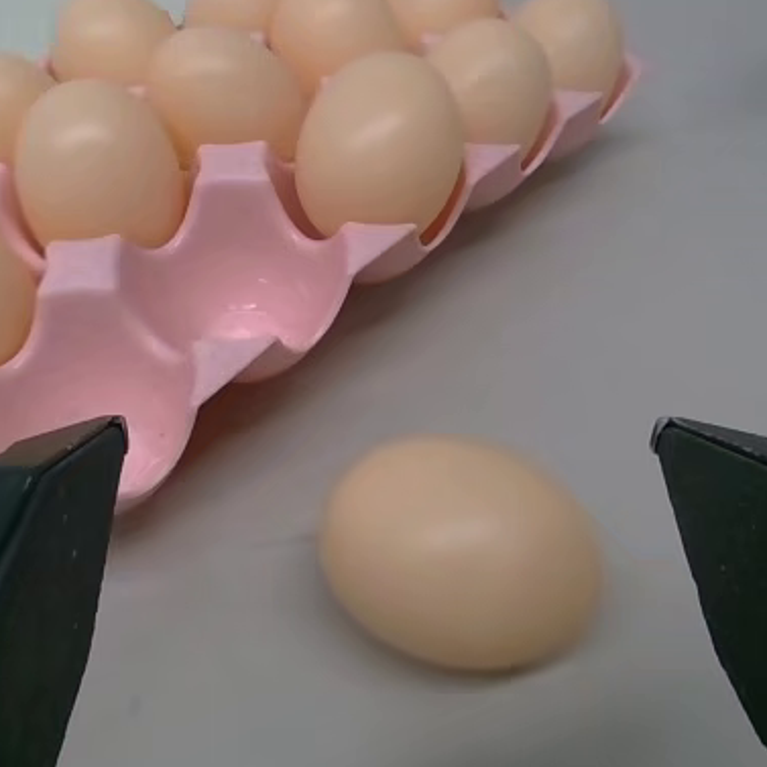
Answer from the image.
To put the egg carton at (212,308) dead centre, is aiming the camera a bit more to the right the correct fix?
no
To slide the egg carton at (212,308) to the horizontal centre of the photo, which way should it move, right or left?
right
